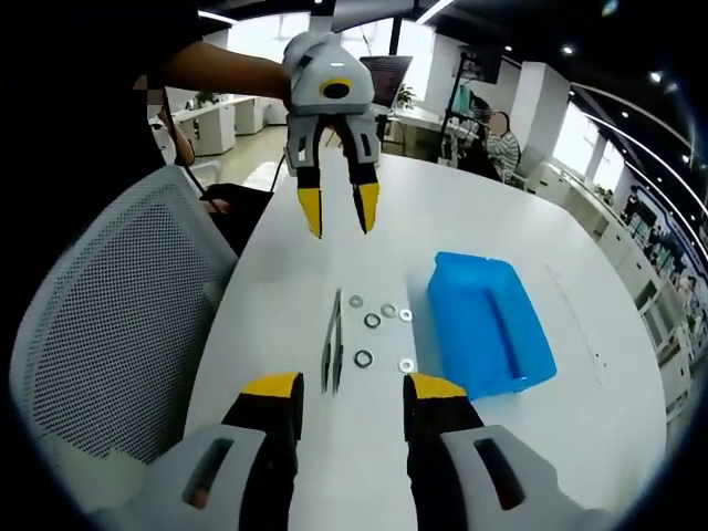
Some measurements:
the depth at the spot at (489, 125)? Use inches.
61 in
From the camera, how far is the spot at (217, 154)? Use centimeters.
258 cm
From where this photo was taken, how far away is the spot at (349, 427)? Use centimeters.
17 cm
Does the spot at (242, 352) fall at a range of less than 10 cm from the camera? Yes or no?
No
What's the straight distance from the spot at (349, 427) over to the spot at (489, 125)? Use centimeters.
235 cm
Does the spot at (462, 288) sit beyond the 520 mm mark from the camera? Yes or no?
No
